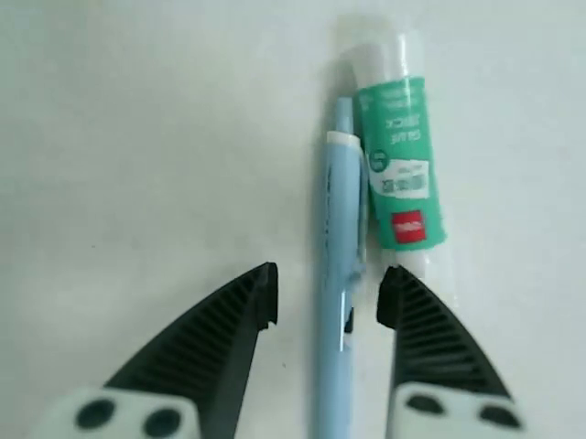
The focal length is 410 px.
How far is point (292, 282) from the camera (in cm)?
14.4
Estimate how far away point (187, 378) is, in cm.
8.6
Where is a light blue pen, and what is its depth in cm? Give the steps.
Position in the image: (346, 178)
Edge pixels: (321, 267), (362, 269)
Apparent span = √((362 − 321)² + (269 − 267)²) = 41 px
Real span ≈ 1.4 cm
Distance = focal length × real span / apparent span = 410 × 1.4 / 41 = 14.0 cm
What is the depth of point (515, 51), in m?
0.143
